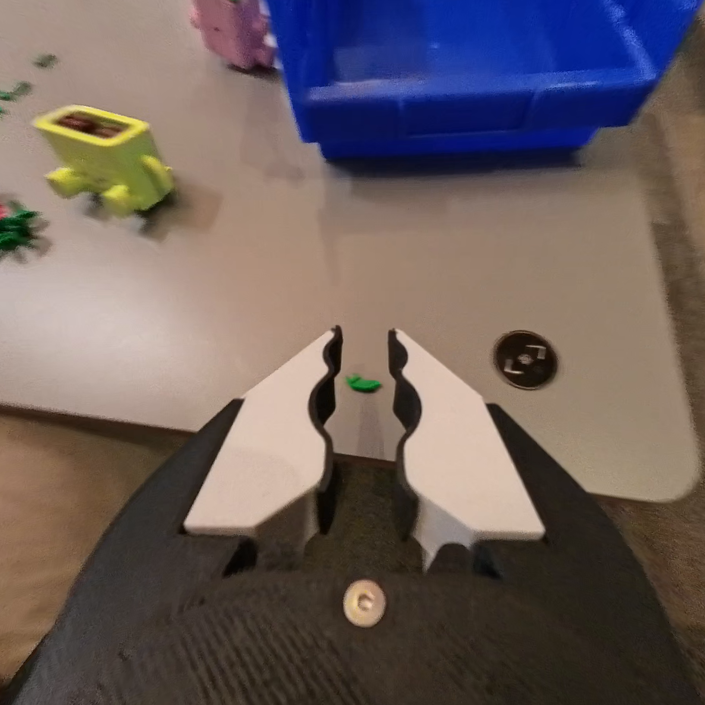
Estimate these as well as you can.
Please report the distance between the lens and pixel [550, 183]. It's roughly 23.1 centimetres from the lens.
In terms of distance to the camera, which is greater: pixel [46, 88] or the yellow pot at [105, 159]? Pixel [46, 88] is more distant.
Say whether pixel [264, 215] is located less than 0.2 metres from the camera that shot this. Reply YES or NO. NO.
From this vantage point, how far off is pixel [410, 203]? Looks like 23.5 centimetres.
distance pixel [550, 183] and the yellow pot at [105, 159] My estimate is 28.3 centimetres.
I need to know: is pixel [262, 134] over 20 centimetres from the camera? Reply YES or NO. YES.
